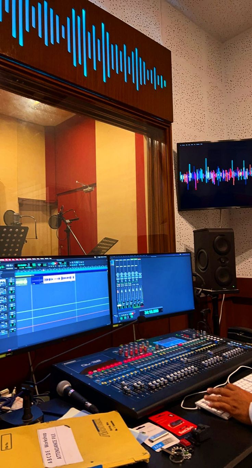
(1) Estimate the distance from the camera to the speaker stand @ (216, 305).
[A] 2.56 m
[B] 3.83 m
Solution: A
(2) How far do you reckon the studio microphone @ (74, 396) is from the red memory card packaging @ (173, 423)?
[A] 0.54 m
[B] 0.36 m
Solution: B
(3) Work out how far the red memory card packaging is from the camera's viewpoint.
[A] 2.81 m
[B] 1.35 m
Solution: B
